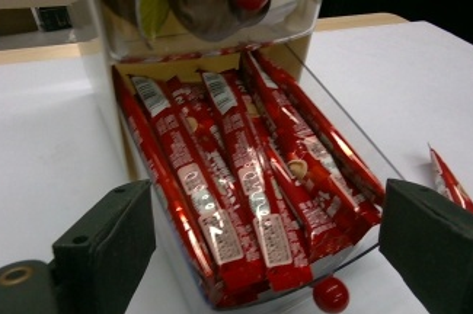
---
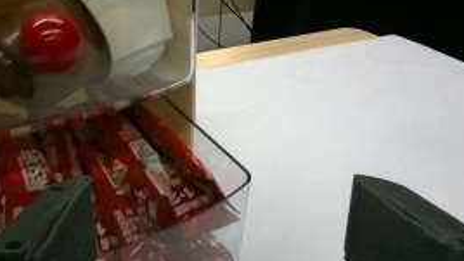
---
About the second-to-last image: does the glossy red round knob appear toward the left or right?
right

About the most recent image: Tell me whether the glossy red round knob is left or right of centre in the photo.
left

